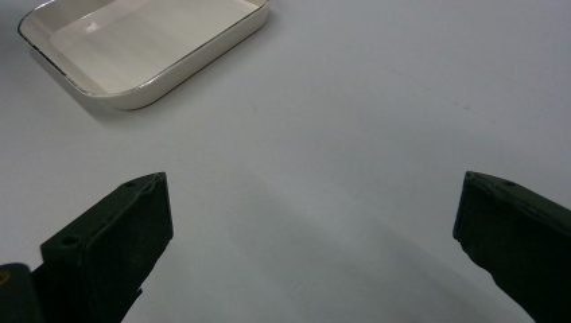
Question: What's the depth to the spot at column 323, row 175? [millimetres] Just the number.
Answer: 142

Question: Which of the spot at column 310, row 171 and the spot at column 19, row 121 is the camera farther from?
Answer: spot at column 19, row 121

Question: How much more distant than the spot at column 536, row 245 is the spot at column 418, row 197? [millimetres] Just the number.
Answer: 68

Question: So how far away from us is the spot at column 467, row 28 in this picture? [millimetres] Just the number.
Answer: 197

Question: Range to the spot at column 310, row 156? [millimetres] Just the number.
Answer: 149

